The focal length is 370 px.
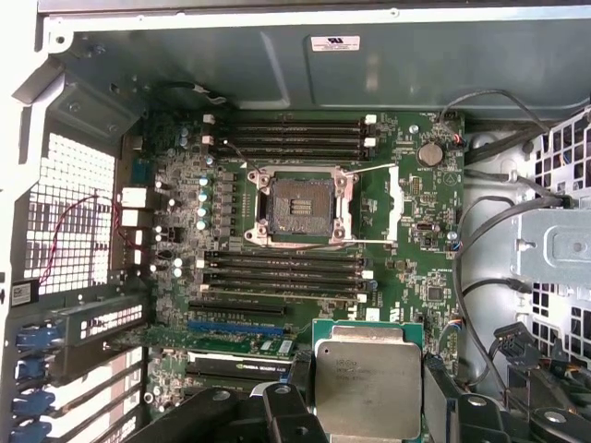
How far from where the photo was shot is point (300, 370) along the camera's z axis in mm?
142

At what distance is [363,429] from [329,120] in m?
0.262

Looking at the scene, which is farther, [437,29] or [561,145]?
[561,145]

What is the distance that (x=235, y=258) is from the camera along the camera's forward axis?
34.3 cm

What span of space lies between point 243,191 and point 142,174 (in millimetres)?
100

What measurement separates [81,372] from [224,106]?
250 mm

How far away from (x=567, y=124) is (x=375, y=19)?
19.3cm

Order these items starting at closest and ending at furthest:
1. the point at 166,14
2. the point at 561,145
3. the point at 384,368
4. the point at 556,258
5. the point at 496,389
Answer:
the point at 384,368, the point at 166,14, the point at 556,258, the point at 561,145, the point at 496,389

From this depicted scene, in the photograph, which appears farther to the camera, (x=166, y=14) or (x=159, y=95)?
(x=159, y=95)

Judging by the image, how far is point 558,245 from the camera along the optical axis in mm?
236

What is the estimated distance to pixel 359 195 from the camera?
1.094 ft

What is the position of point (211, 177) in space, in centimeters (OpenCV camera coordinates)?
(-7.8, -4.9, 35.0)

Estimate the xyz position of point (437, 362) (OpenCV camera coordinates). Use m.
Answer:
(0.057, 0.054, 0.145)

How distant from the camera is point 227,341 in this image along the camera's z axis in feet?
0.971

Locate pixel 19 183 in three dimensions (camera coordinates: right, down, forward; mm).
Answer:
(-165, -27, 218)

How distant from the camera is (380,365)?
152mm

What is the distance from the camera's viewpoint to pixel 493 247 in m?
0.329

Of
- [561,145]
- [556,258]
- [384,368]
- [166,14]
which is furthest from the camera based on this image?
[561,145]

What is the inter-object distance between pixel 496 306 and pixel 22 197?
37.2 cm

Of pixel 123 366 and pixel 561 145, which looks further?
pixel 123 366

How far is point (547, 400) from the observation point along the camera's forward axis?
0.237 m

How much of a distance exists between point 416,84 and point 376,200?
0.102 meters

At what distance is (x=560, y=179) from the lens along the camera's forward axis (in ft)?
0.937
